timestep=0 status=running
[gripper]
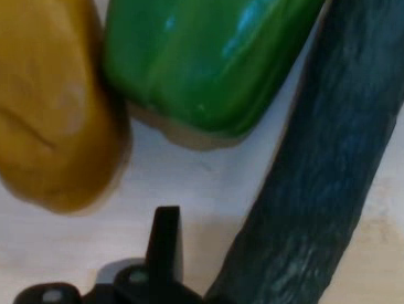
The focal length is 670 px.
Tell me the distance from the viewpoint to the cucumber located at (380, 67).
0.220 m.
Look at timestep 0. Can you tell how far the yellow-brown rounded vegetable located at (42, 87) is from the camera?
The yellow-brown rounded vegetable located at (42, 87) sits about 0.209 m away.
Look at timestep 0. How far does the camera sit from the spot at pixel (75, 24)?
Roughly 0.212 m.
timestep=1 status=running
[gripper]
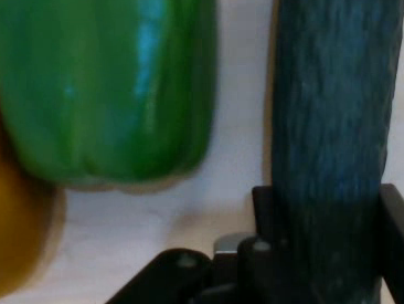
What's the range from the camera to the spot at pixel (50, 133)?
0.173 m, roughly.
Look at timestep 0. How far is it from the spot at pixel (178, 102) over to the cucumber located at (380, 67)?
About 0.069 m.
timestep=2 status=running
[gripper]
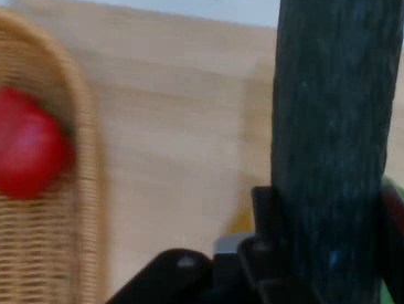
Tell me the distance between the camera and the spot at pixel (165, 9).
Maybe 0.546 m.
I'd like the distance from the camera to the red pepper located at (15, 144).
I'd say 0.444 m.
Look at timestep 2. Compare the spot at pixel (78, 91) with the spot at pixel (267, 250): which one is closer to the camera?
That's the spot at pixel (267, 250).
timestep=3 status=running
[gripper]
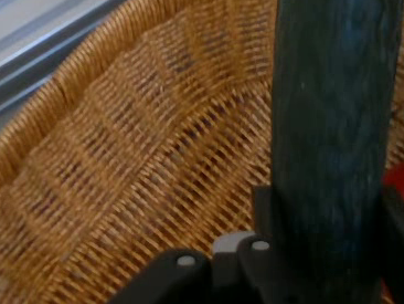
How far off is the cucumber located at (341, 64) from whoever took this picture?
Somewhere near 0.148 m.
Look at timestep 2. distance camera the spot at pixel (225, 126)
Around 0.473 m.
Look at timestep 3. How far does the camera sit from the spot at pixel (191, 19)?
Depth: 0.382 m.
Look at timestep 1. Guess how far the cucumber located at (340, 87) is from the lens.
About 0.168 m from the camera.
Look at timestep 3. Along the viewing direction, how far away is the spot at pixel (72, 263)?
0.365 m.
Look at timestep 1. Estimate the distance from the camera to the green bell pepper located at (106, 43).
The depth is 0.165 m.
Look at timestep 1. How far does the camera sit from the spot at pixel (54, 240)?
Around 0.245 m.
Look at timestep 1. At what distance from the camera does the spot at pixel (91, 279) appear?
Somewhere near 0.244 m.
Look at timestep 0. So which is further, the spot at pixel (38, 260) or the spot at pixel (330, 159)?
The spot at pixel (38, 260) is farther.
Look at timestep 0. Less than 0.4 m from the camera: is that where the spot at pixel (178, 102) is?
Yep
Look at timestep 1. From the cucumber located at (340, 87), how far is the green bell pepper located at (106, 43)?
Straight line: 0.060 m.
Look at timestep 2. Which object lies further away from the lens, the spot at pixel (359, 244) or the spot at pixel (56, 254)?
Looks like the spot at pixel (56, 254).
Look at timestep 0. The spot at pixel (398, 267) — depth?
I'd estimate 0.253 m.
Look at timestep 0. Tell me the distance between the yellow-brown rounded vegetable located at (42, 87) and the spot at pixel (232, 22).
~0.063 m
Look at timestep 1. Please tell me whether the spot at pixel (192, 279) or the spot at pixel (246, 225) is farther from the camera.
The spot at pixel (246, 225), I'd say.
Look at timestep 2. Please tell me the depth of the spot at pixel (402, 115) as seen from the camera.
Roughly 0.447 m.
